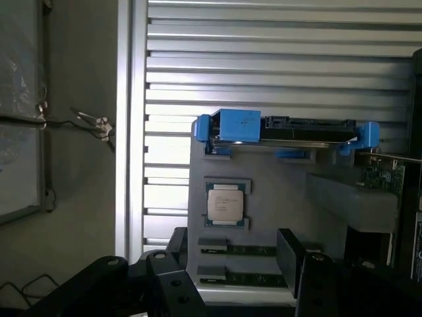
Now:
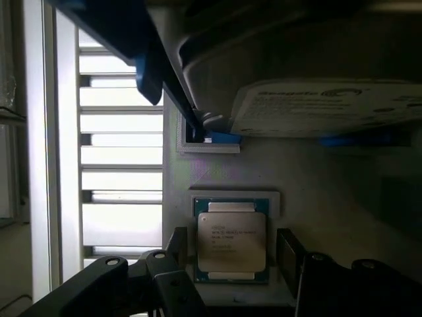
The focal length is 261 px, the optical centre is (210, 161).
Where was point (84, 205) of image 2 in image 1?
[145, 185]
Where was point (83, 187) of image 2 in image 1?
[145, 175]
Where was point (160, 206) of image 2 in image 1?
[187, 186]
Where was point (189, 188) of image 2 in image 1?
[204, 177]
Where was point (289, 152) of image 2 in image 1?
[256, 159]
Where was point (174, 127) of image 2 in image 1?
[196, 145]
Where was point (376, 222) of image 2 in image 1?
[302, 197]
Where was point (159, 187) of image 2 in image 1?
[188, 176]
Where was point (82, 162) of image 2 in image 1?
[145, 162]
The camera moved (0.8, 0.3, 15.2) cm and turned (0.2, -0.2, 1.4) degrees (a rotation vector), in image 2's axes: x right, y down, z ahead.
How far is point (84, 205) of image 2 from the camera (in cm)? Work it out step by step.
In image 1: (145, 185)
Lens distortion: small
Corrected for the turn = (145, 185) rotated by (-0.2, 0.2, -1.4) degrees = (147, 187)
Parallax in x = 147 - 84 = 63 px
Pixels from centre = 147 - 210 = -63 px
Depth = (focal length × move right - pixels from centre × move ahead) / parallax = (261 × 0.8 - (-63) × 15.2) / 63 = (208.8 - (-957.6)) / 63 = 1166.4 / 63 = 18.5 cm
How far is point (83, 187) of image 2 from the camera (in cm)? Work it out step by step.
In image 1: (145, 175)
Lens distortion: small
Corrected for the turn = (145, 175) rotated by (-0.2, 0.2, -1.4) degrees = (146, 177)
Parallax in x = 146 - 83 = 63 px
Pixels from centre = 146 - 210 = -64 px
Depth = (focal length × move right - pixels from centre × move ahead) / parallax = (261 × 0.8 - (-64) × 15.2) / 63 = (208.8 - (-972.8)) / 63 = 1181.6 / 63 = 18.8 cm
